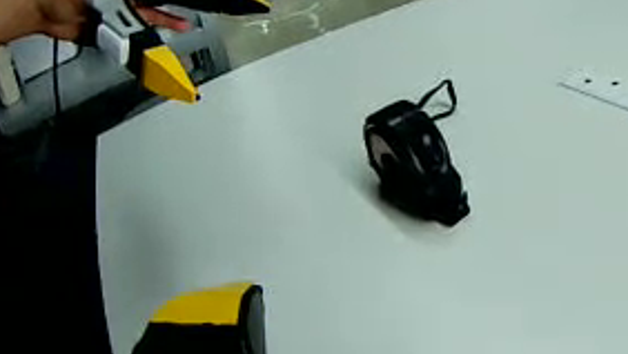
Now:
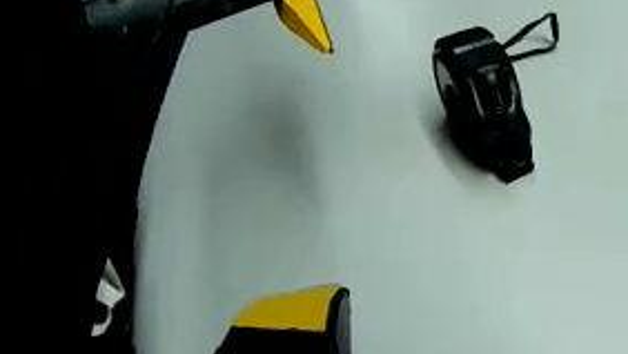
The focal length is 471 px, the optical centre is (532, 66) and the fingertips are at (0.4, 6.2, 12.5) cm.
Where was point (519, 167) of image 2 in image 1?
[458, 211]
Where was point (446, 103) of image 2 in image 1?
[380, 170]
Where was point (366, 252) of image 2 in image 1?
[328, 312]
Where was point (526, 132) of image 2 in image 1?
[458, 182]
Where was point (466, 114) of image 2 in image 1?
[406, 175]
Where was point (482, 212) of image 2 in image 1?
[429, 258]
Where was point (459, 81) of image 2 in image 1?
[398, 148]
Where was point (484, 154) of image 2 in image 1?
[425, 207]
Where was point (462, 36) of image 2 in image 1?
[389, 111]
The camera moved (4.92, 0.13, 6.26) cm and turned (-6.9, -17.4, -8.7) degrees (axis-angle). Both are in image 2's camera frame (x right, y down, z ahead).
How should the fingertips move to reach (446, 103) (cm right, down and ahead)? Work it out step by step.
In image 1: (380, 170)
Lens distortion: too large to triangulate
Depth ≈ 36.5 cm
Right of the camera = (x - centre x) · depth / focal length = (446 - 532) · 36.5 / 471 = -6.7 cm
Down from the camera = (y - centre y) · depth / focal length = (103 - 66) · 36.5 / 471 = 2.9 cm
Offset = (right, down, depth) - fingertips = (-6.7, 2.9, 36.5) - (0.4, 6.2, 12.5) = (-7.1, -3.3, 24.0) cm
Between the fingers? no
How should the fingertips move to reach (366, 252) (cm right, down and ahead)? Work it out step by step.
In image 1: (328, 312)
Lens distortion: too large to triangulate
Depth ≈ 27.5 cm
Right of the camera ≈ -10.7 cm
Down from the camera ≈ 12.0 cm
Offset = (right, down, depth) - fingertips = (-10.7, 12.0, 27.5) - (0.4, 6.2, 12.5) = (-11.1, 5.8, 15.0) cm
Between the fingers? no
